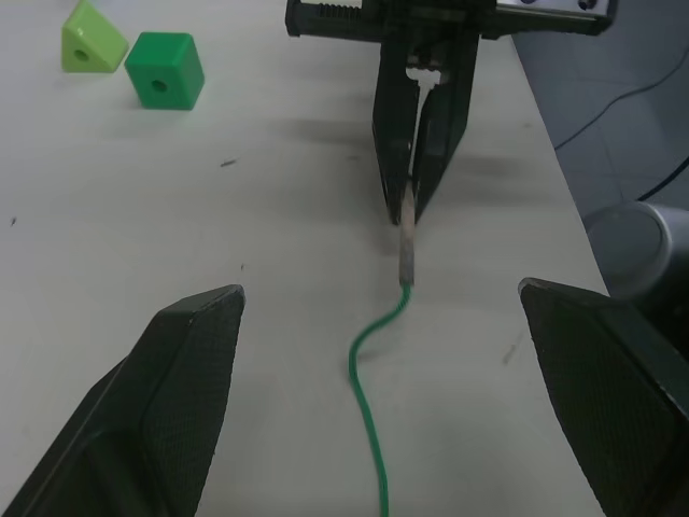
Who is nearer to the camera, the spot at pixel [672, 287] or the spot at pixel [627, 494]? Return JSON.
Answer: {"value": "spot at pixel [627, 494]"}
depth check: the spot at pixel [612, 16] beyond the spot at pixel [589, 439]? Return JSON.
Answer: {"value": true}
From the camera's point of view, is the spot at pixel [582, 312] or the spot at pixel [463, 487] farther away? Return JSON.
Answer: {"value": "spot at pixel [463, 487]"}
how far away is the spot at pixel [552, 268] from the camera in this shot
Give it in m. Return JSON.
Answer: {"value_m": 0.178}
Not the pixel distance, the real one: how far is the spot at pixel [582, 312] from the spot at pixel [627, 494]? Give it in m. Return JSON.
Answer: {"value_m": 0.029}
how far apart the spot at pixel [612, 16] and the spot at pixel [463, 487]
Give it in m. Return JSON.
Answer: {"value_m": 0.158}
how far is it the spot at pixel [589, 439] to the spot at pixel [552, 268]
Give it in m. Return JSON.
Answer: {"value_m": 0.116}
